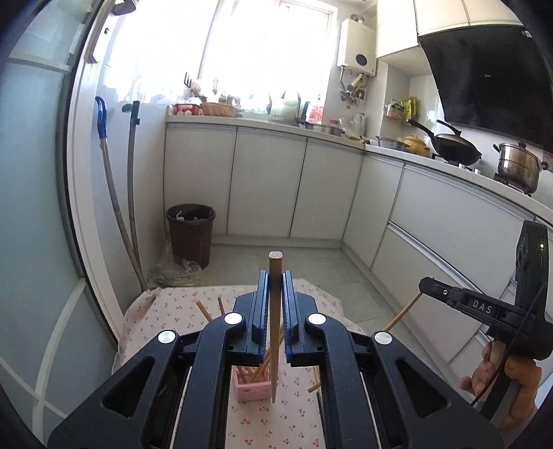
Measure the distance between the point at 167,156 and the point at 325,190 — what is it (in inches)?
37.94

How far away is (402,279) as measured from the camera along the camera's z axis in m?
0.89

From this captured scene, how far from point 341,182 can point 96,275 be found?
131.3cm

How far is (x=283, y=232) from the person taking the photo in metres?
1.37

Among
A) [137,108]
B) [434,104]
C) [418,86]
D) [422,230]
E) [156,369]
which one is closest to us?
[156,369]

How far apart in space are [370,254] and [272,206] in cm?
65.2

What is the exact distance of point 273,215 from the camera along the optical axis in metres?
1.30

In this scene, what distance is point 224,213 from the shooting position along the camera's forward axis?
1236mm

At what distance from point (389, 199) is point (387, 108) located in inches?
35.36

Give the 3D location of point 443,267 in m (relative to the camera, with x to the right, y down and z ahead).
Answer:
(0.674, 0.169, 0.654)

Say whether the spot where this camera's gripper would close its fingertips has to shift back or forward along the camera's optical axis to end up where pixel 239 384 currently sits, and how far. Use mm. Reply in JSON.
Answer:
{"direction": "forward", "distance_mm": 131}

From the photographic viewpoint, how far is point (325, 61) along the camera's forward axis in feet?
4.68

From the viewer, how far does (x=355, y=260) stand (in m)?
1.36

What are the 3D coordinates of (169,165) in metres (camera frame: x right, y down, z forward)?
(-0.596, -0.335, 1.046)

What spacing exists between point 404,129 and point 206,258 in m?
1.77

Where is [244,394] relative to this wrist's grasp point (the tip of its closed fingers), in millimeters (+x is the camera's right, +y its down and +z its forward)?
(-54, 254, 147)

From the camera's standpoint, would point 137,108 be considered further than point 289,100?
No

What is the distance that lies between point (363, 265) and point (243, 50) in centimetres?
193.2

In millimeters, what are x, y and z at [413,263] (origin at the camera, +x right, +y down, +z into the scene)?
(632, 177, 828)

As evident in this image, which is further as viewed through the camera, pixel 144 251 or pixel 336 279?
pixel 336 279

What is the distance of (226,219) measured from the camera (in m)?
1.25

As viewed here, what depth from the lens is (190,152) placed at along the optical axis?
1046mm

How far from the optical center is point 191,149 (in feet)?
3.41

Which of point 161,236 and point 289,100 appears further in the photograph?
point 289,100

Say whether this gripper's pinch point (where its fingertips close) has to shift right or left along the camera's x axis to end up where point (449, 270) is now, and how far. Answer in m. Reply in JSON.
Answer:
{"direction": "right", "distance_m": 0.683}

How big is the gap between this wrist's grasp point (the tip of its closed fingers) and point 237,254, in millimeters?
1176

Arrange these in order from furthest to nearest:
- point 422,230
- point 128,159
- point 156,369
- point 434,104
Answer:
point 434,104 → point 422,230 → point 128,159 → point 156,369
